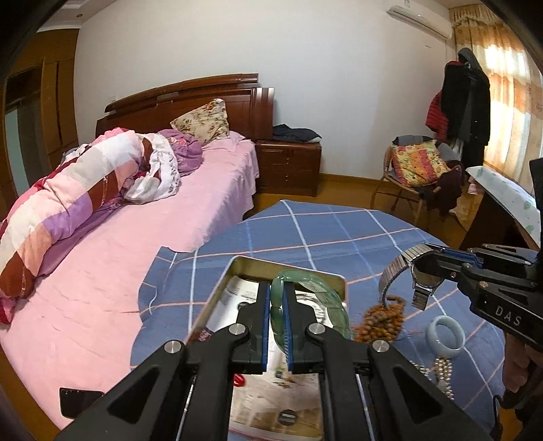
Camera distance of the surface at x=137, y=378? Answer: Approximately 4.6 centimetres
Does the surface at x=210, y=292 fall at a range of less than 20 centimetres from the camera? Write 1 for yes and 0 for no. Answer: 0
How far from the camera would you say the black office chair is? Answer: I can't see the black office chair here.
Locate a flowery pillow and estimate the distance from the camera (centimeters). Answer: x=203, y=120, 139.7 centimetres
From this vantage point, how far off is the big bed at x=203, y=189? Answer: Approximately 87.7 centimetres
